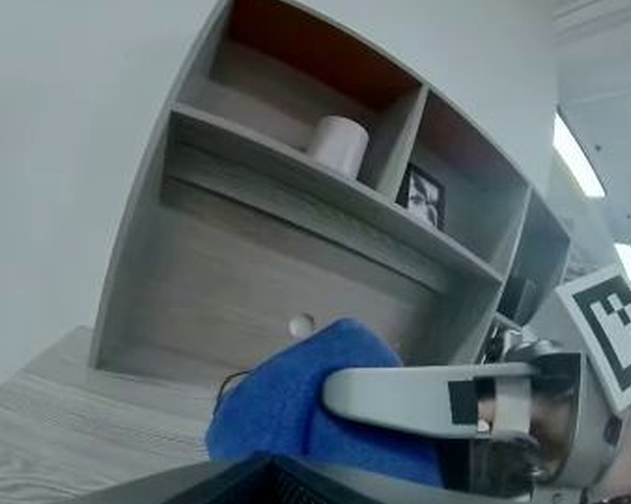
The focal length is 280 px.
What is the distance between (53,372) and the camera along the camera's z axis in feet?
0.71

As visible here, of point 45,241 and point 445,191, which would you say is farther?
point 445,191

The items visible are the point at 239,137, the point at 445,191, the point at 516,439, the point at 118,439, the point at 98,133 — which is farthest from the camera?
the point at 445,191

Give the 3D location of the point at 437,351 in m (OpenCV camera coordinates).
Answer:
(0.276, 0.208, 0.581)

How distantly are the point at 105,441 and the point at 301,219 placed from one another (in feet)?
1.38

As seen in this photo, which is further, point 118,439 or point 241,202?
point 241,202

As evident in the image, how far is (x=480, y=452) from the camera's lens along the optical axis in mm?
131

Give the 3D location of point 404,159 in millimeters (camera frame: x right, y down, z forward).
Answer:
(130, -137, 419)

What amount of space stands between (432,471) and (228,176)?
1.464 ft

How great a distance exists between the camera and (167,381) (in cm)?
31.6

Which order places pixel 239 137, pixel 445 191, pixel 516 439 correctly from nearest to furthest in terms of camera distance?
1. pixel 516 439
2. pixel 239 137
3. pixel 445 191

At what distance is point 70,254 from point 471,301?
777mm

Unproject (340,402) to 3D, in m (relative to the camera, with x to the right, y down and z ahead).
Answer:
(0.015, 0.074, 0.127)

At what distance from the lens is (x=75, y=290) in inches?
15.08

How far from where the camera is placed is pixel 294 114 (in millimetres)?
491

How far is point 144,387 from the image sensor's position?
279 millimetres

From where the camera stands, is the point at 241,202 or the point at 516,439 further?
the point at 241,202

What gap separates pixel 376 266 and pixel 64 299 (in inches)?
23.42

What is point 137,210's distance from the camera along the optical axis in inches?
11.54

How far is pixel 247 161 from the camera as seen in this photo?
418mm

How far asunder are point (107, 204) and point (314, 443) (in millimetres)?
486

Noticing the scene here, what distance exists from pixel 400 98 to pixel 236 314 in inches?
18.52

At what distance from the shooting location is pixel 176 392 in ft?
0.98
